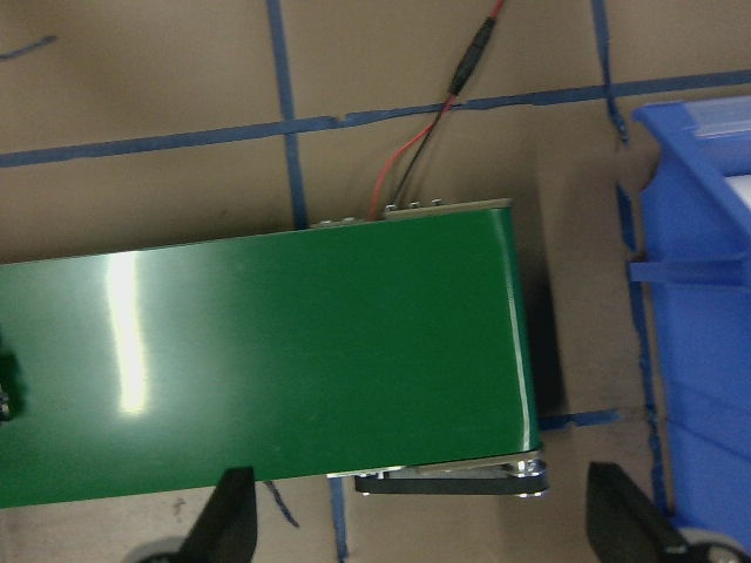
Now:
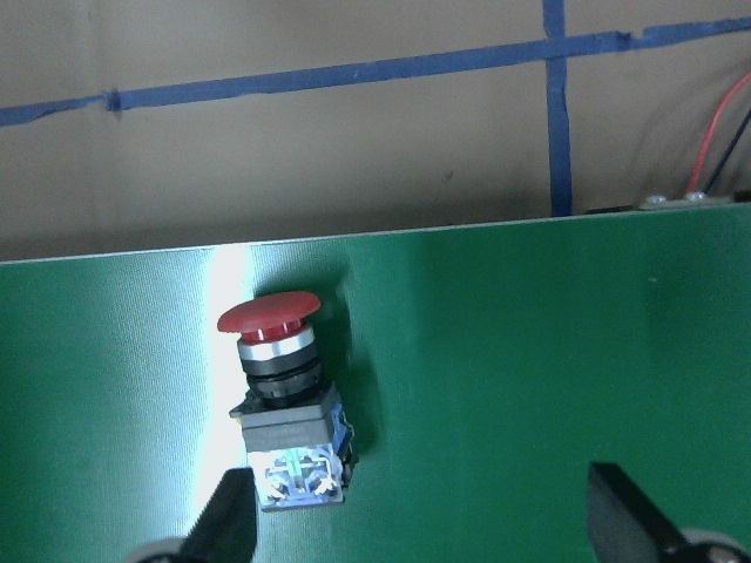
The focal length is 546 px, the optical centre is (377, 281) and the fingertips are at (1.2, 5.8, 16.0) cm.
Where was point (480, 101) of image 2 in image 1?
[241, 162]
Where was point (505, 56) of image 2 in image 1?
[255, 132]
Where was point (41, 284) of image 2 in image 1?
out of view
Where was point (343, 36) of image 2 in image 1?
[144, 118]
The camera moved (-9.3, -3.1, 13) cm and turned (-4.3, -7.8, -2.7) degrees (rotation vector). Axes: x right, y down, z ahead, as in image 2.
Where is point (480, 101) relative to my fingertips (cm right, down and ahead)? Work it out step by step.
Match in image 1: (241, 162)
Lens distortion: small
Corrected for the turn = (241, 162) rotated by (4.3, 7.8, 2.7) degrees = (323, 117)
Disparity in x = 323 − 480 = -157 px
Pixels from centre = 323 − 377 = -54 px
Depth = (focal length × move right − pixels from centre × move ahead) ÷ disparity = (546 × (-9.3) − (-54) × 13) ÷ (-157) = (-5077.8 − (-702)) ÷ (-157) = -4375.8 ÷ (-157) = 27.9 cm
Right of the camera = (x − centre x) × depth ÷ focal length = (480 − 377) × 27.9 ÷ 546 = 5.3 cm
Down from the camera = (y − centre y) × depth ÷ focal length = (101 − 281) × 27.9 ÷ 546 = -9.2 cm
Offset = (right, down, depth) − fingertips = (5.3, -9.2, 27.9) − (1.2, 5.8, 16.0) = (4.1, -15.0, 11.9) cm
Would the fingertips close on that exact spot? no
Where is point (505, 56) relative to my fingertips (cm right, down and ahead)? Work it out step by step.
Match in image 1: (255, 132)
Lens distortion: small
Corrected for the turn = (255, 132) rotated by (4.3, 7.8, 2.7) degrees = (337, 87)
Disparity in x = 337 − 505 = -168 px
Pixels from centre = 337 − 377 = -40 px
Depth = (focal length × move right − pixels from centre × move ahead) ÷ disparity = (546 × (-9.3) − (-40) × 13) ÷ (-168) = (-5077.8 − (-520)) ÷ (-168) = -4557.8 ÷ (-168) = 27.1 cm
Right of the camera = (x − centre x) × depth ÷ focal length = (505 − 377) × 27.1 ÷ 546 = 6.4 cm
Down from the camera = (y − centre y) × depth ÷ focal length = (56 − 281) × 27.1 ÷ 546 = -11.2 cm
Offset = (right, down, depth) − fingertips = (6.4, -11.2, 27.1) − (1.2, 5.8, 16.0) = (5.2, -17.0, 11.1) cm
Would the fingertips close on that exact spot? no
